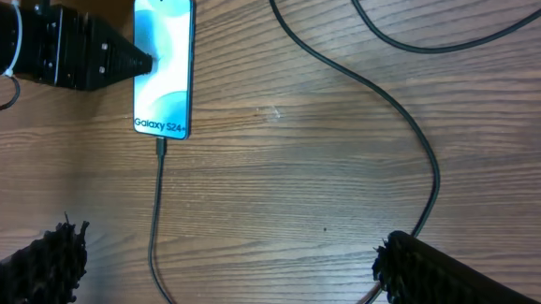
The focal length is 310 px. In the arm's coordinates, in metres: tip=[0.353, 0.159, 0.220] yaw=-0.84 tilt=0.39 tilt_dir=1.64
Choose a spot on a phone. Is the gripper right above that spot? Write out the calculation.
Phone: at (163, 12)
Going straight down, the gripper lands at: (309, 127)
Error right in the picture ≈ -0.159 m
Error up in the picture ≈ 0.119 m
Picture right, in the arm's axes = (cos(yaw), sin(yaw)) = (cos(-0.84), sin(-0.84)) = (0.667, -0.745)
Picture up, in the arm's axes = (-sin(yaw), cos(yaw)) = (0.745, 0.667)
Move = error right × picture right + error up × picture up = -0.159 × (0.667, -0.745) + 0.119 × (0.745, 0.667) = (-0.017, 0.198) m
New position = tip + move = (0.353, 0.159) + (-0.017, 0.198) = (0.336, 0.357) m
Distance to move = √((-0.017)² + 0.198²) = 0.199 m
Lined up (within 0.02 m)? 0.199 ≥ 0.02, so no
